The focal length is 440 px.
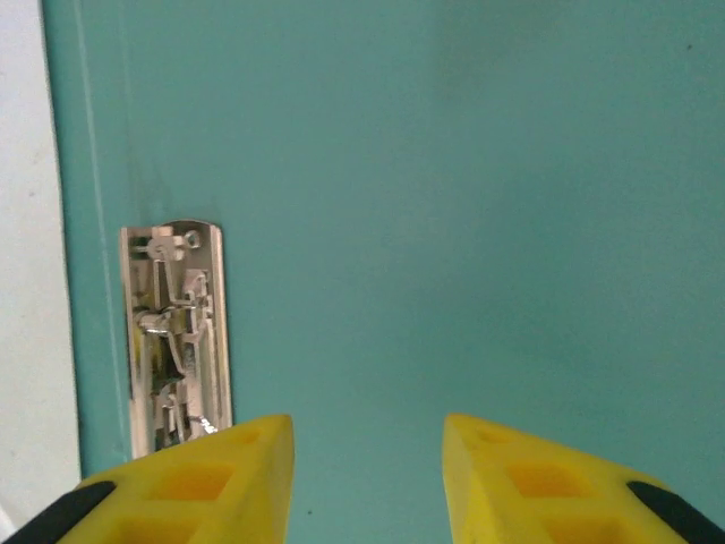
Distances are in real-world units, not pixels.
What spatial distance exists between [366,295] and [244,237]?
4.4 centimetres

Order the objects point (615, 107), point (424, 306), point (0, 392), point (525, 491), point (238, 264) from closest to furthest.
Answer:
point (525, 491) → point (615, 107) → point (424, 306) → point (238, 264) → point (0, 392)

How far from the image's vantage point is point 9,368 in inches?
7.50

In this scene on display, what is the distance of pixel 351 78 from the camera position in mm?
122

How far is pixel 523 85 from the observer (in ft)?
0.352

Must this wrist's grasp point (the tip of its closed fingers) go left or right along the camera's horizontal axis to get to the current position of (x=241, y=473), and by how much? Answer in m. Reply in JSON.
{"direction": "left", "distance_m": 0.019}

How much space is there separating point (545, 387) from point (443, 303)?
3.3 centimetres

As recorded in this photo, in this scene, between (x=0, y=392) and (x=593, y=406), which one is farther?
(x=0, y=392)

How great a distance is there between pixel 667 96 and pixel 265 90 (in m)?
0.104

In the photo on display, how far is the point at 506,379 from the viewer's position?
0.116 meters

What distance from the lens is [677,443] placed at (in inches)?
4.09

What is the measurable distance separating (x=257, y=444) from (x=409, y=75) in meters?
0.096

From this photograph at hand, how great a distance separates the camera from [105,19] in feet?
0.493

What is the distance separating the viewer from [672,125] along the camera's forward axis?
0.320 feet

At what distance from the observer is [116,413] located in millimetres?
170

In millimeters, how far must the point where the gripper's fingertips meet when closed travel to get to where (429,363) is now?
36

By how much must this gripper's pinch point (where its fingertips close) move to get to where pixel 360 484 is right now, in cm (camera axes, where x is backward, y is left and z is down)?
(-4.2, 0.2, 3.1)

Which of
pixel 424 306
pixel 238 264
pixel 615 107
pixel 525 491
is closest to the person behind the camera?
pixel 525 491

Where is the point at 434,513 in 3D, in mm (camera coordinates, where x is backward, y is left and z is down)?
(-128, -20, 71)

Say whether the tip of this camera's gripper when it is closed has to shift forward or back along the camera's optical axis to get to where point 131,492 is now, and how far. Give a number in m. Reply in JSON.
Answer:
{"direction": "back", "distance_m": 0.032}

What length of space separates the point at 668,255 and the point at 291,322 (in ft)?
0.333

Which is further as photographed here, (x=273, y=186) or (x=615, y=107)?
(x=273, y=186)

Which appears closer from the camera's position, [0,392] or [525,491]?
[525,491]

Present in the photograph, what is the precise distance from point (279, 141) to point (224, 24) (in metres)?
0.040

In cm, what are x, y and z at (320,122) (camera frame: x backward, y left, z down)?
(-12.7, 1.4, -4.2)

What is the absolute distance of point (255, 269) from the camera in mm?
140

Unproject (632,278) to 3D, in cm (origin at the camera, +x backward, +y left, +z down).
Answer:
(-10.4, -6.3, 0.2)
